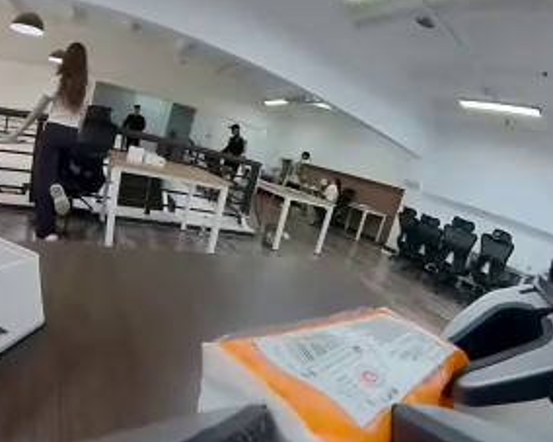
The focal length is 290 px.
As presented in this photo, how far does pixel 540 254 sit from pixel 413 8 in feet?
13.91

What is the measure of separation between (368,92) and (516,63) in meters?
2.29

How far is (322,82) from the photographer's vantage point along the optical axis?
162.87 inches

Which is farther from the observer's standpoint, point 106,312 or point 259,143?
point 259,143

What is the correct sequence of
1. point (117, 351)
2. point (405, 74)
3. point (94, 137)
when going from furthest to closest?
point (405, 74)
point (94, 137)
point (117, 351)

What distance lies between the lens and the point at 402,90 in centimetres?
494.0

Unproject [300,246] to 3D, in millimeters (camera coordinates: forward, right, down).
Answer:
(4306, 352, 368)

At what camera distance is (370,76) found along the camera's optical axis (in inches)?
178.57

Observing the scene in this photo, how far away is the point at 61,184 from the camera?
250.6cm

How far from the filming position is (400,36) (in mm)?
3769

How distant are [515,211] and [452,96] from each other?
2470 mm

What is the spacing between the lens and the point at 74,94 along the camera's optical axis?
2.02 metres

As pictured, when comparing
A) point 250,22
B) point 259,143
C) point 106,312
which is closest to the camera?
point 106,312

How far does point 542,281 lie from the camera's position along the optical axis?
0.563 feet

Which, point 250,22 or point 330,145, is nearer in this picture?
point 250,22

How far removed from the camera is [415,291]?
141.74 inches

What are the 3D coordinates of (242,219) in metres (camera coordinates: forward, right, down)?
(4.092, -0.470, -0.031)

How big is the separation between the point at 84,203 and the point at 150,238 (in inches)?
30.20

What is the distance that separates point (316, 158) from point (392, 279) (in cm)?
386.5

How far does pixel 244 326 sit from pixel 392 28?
4.64m

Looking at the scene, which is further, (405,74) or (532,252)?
(405,74)

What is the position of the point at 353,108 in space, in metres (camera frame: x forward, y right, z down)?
(4.521, 1.178, -1.833)

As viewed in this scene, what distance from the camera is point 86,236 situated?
2513 mm
